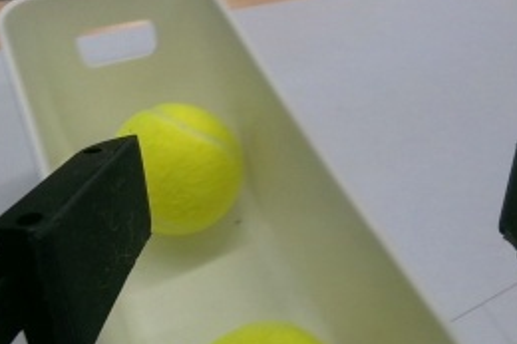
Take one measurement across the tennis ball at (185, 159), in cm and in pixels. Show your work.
Physical size ≈ 6.1 cm
Endpoints: (165, 104), (208, 224)
Apparent size = √((208 − 165)² + (224 − 104)²) = 127 px
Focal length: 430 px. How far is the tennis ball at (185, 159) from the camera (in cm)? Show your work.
Distance = focal length × physical size / apparent size = 430 × 6.1 / 127 = 20.7 cm
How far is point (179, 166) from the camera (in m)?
0.198
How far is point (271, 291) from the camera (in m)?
0.226
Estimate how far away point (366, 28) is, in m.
0.379
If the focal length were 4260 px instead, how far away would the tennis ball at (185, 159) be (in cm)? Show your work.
Distance = focal length × physical size / apparent size = 4260 × 6.1 / 127 = 204.6 cm
